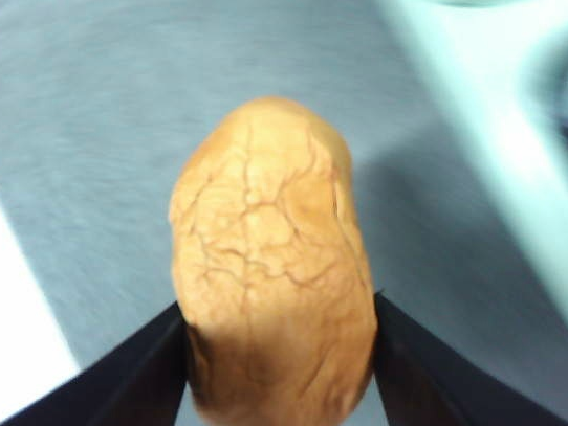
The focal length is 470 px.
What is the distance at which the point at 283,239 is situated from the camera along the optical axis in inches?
3.80

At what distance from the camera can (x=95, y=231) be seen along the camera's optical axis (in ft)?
0.77

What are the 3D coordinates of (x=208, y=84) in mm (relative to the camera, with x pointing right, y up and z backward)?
(-38, 64, -234)

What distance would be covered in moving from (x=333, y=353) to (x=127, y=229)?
0.16m

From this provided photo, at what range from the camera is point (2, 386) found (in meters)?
0.24

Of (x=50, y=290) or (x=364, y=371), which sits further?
(x=50, y=290)

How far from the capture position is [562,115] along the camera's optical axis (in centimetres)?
16.4

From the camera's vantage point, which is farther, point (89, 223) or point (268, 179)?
point (89, 223)

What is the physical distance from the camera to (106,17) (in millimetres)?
239

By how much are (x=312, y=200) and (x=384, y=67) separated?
14.8 cm

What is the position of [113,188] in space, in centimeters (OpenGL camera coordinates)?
(-8.5, 1.2, -23.5)

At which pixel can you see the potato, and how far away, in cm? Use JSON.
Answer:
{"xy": [270, 273], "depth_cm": 9.4}

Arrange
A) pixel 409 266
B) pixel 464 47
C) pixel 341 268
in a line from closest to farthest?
pixel 341 268 → pixel 464 47 → pixel 409 266

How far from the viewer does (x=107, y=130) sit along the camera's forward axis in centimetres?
23.7

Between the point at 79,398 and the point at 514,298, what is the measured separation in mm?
201

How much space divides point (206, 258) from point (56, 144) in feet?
0.58

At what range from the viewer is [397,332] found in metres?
0.10

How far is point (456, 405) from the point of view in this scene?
7.4 centimetres
